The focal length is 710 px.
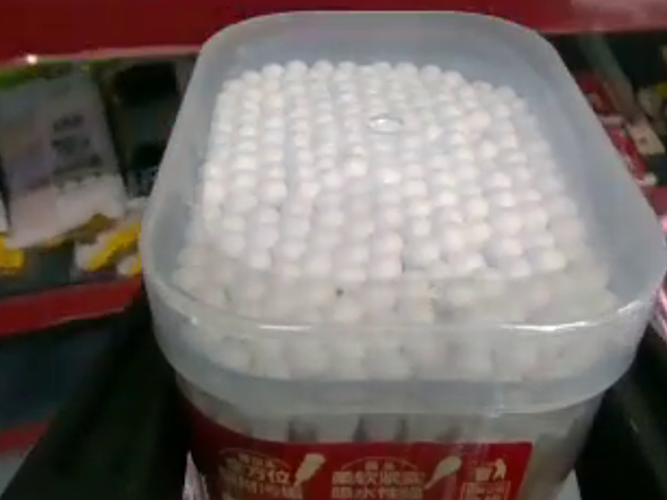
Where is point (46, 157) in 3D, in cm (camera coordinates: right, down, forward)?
(-29.7, -9.4, 73.2)

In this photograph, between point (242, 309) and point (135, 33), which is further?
point (135, 33)

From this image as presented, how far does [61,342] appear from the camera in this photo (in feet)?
3.612

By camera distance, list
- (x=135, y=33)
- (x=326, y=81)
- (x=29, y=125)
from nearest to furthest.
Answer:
(x=326, y=81)
(x=135, y=33)
(x=29, y=125)

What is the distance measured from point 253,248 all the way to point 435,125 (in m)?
0.037

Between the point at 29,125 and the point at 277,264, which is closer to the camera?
the point at 277,264

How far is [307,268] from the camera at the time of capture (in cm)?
8.7

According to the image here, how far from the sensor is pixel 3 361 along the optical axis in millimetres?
1070

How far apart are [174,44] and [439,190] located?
0.364 metres

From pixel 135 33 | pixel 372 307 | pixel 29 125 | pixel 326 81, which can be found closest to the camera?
pixel 372 307

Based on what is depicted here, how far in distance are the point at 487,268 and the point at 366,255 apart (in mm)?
15

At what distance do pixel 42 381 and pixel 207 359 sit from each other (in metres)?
1.102

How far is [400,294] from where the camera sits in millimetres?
84

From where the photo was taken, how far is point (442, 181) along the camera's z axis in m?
0.098

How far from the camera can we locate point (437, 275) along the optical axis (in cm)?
8.6

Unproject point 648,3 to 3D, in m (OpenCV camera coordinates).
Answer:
(0.240, -0.189, 0.571)

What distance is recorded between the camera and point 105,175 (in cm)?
71.7

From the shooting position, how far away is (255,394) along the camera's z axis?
8.5 cm

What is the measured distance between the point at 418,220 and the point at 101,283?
2.332ft

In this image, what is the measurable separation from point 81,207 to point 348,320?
68.3cm

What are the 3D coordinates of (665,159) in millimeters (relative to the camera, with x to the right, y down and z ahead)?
(474, -128, 1055)

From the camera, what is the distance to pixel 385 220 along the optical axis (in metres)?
0.093

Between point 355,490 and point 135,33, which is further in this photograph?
point 135,33
